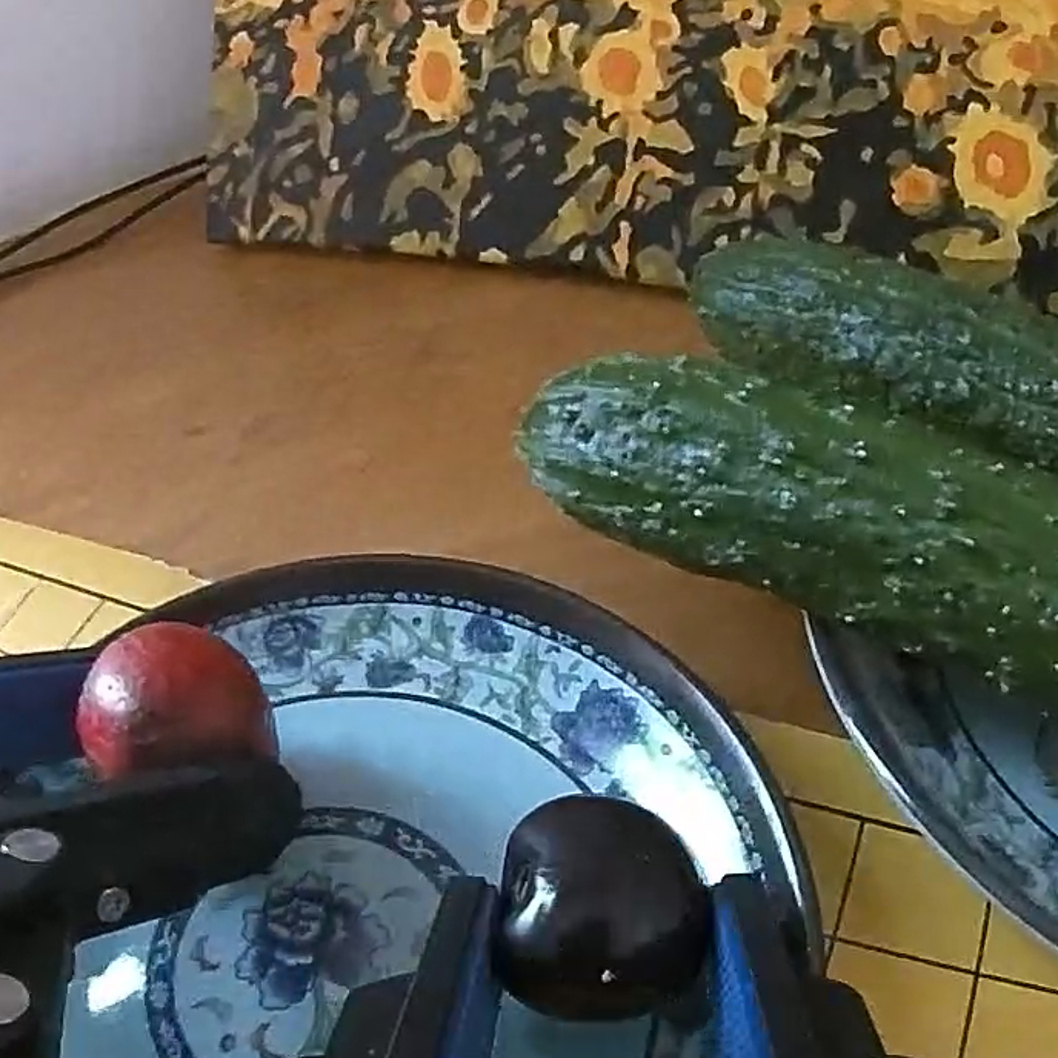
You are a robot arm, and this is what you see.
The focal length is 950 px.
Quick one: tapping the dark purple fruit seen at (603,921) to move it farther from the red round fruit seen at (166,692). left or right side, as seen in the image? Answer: Left.
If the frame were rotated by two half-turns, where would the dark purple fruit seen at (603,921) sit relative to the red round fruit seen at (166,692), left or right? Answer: Right.
